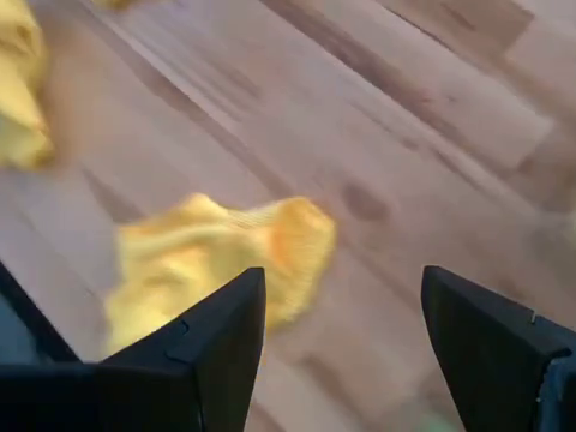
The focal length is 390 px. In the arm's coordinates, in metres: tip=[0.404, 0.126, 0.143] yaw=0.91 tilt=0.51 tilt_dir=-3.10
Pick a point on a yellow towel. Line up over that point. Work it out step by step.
Yellow towel: pixel (215, 264)
Where the gripper would land: (406, 251)
Offset right in the image ≈ -0.120 m
Offset up in the image ≈ -0.010 m
Image right, in the arm's axes = (cos(yaw), sin(yaw)) = (cos(0.91), sin(0.91)) = (0.614, 0.790)
Image up, in the arm's axes = (-sin(yaw), cos(yaw)) = (-0.790, 0.614)
Move = offset right × image right + offset up × image up = -0.120 × (0.614, 0.790) + (-0.010) × (-0.790, 0.614) = (-0.066, -0.101) m
New position = tip + move = (0.404, 0.126) + (-0.066, -0.101) = (0.338, 0.025) m
Length of the move = √((-0.066)² + (-0.101)²) = 0.121 m
Lined up before moving (within 0.02 m)? 0.121 ≥ 0.02, so no
